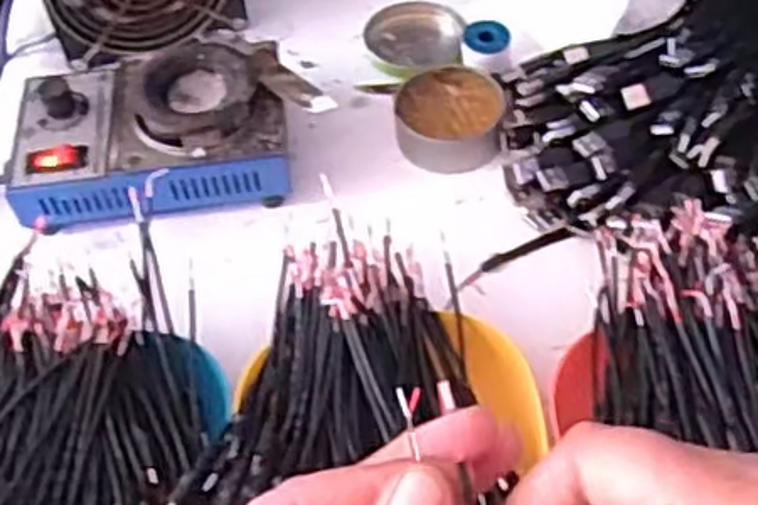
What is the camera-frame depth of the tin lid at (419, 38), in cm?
66.9
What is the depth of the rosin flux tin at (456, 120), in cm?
60.0
